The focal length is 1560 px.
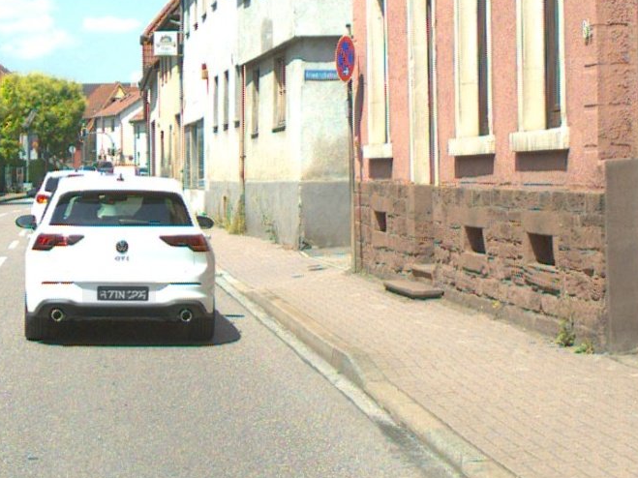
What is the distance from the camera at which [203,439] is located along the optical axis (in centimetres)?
918

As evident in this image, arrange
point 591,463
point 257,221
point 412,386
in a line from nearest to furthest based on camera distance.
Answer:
point 591,463
point 412,386
point 257,221

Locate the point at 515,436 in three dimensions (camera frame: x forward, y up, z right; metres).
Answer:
(8.68, -1.02, 1.06)

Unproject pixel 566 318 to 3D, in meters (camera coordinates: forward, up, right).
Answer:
(12.28, -0.58, 1.89)

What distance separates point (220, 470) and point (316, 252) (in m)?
16.9

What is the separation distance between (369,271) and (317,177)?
19.8 ft

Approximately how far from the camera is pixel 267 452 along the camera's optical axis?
29.1 ft

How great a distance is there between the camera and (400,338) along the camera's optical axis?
12990 millimetres

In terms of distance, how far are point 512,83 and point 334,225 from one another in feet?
39.3

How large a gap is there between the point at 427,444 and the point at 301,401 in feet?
5.90

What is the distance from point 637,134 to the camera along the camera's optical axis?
37.9ft

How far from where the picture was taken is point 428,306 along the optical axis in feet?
50.7

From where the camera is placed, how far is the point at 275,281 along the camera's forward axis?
20.4 meters

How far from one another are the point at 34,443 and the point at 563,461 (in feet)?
9.93

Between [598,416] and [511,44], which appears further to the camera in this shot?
[511,44]

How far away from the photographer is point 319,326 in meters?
14.1

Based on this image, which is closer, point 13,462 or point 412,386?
point 13,462

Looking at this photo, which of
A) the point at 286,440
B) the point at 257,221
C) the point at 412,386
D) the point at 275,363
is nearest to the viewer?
the point at 286,440

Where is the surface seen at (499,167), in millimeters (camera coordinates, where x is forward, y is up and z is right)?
(14360, 618, 1615)

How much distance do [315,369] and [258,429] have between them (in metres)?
2.94

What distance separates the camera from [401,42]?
59.1 feet

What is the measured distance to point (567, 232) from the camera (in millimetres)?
12366
